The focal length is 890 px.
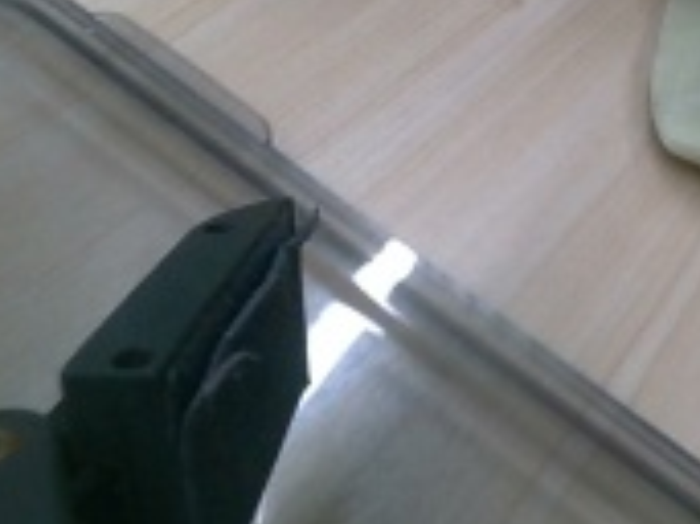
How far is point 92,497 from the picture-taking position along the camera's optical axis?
0.237 ft

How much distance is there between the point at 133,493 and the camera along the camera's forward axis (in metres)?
0.072

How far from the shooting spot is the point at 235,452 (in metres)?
0.081

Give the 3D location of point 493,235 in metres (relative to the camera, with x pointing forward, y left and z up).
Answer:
(0.156, -0.026, 0.005)

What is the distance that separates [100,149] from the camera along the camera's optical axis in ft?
0.526

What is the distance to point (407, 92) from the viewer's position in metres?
0.171

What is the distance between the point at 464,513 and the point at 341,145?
69 millimetres

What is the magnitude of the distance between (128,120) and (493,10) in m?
0.077

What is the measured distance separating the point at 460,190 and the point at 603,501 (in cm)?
5.9

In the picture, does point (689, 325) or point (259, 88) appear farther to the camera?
point (259, 88)

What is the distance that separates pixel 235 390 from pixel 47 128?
9.7 cm

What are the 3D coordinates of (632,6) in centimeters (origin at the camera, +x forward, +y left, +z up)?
(18.6, -6.2, 5.7)

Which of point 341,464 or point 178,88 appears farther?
point 178,88

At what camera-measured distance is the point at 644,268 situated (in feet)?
0.504

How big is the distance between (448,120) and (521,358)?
5.0 cm

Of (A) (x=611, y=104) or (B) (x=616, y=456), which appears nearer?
(B) (x=616, y=456)

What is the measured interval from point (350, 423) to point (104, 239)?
0.165 ft

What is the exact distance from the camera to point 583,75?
0.176 m

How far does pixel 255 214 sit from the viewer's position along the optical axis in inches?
3.76

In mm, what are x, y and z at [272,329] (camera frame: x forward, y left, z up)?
(89, 7, -6)

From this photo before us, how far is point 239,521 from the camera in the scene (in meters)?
0.083
